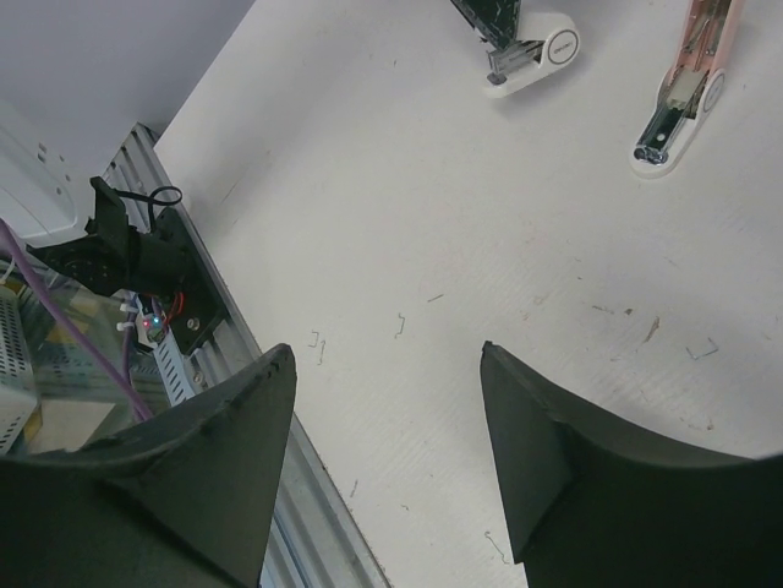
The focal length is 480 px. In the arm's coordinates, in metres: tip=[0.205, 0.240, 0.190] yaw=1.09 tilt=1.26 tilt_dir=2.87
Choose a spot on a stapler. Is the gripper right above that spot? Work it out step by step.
Stapler: at (691, 86)
Where the gripper would land: (546, 401)
Offset right in the picture ~ 0.106 m
Offset up in the picture ~ 0.168 m
Picture right, in the arm's axes = (cos(yaw), sin(yaw)) = (cos(1.09), sin(1.09)) = (0.462, 0.887)
Picture up, in the arm's axes = (-sin(yaw), cos(yaw)) = (-0.887, 0.462)
Move = offset right * picture right + offset up * picture up = 0.106 * (0.462, 0.887) + 0.168 * (-0.887, 0.462) = (-0.100, 0.172) m
Goal = tip + move = (0.205, 0.240) + (-0.100, 0.172) = (0.105, 0.412) m
Length of the move = sqrt((-0.100)**2 + 0.172**2) = 0.199 m
Lined up (within 0.02 m)? 0.199 >= 0.02, so no
